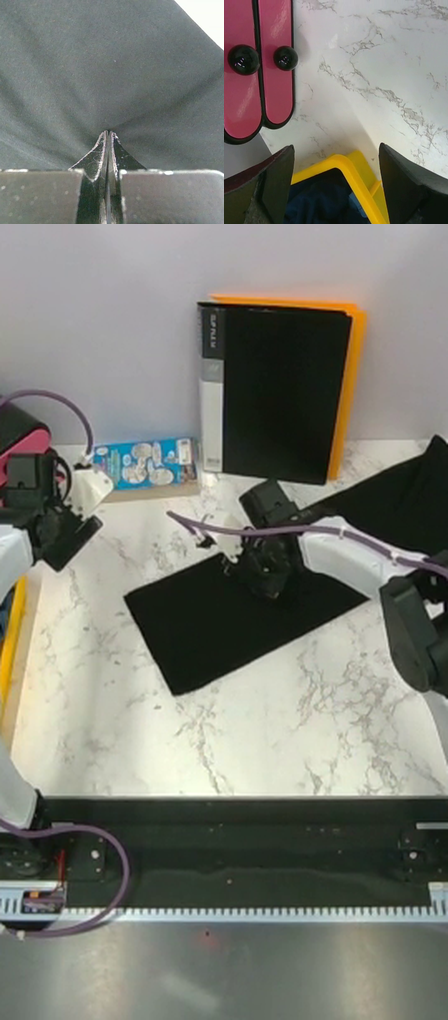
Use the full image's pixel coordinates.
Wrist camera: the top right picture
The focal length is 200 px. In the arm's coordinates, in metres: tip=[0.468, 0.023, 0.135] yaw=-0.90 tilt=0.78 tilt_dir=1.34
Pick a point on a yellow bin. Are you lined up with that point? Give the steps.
Yellow bin: pixel (364, 191)
Going straight down, the gripper lands at: (387, 115)
Gap right in the picture ≈ -0.003 m
Gap up in the picture ≈ -0.073 m
Picture right, in the arm's axes = (cos(yaw), sin(yaw)) = (cos(-0.90), sin(-0.90)) = (0.622, -0.783)
Picture up, in the arm's axes = (-sin(yaw), cos(yaw)) = (0.783, 0.622)
Move = gap right × picture right + gap up × picture up = -0.003 × (0.622, -0.783) + (-0.073) × (0.783, 0.622) = (-0.059, -0.043) m
Goal = tip + move = (0.468, 0.023) + (-0.059, -0.043) = (0.409, -0.020) m
Length of the move = √((-0.059)² + (-0.043)²) = 0.073 m
Lined up (within 0.02 m)? 0.073 ≥ 0.02, so no
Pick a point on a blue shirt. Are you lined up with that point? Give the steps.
Blue shirt: pixel (319, 217)
Going straight down, the gripper lands at: (387, 115)
Gap right in the picture ≈ -0.042 m
Gap up in the picture ≈ -0.102 m
Picture right, in the arm's axes = (cos(yaw), sin(yaw)) = (cos(-0.90), sin(-0.90)) = (0.622, -0.783)
Picture up, in the arm's axes = (-sin(yaw), cos(yaw)) = (0.783, 0.622)
Move = gap right × picture right + gap up × picture up = -0.042 × (0.622, -0.783) + (-0.102) × (0.783, 0.622) = (-0.106, -0.031) m
Goal = tip + move = (0.468, 0.023) + (-0.106, -0.031) = (0.362, -0.008) m
Length of the move = √((-0.106)² + (-0.031)²) = 0.110 m
Lined up (within 0.02 m)? 0.110 ≥ 0.02, so no
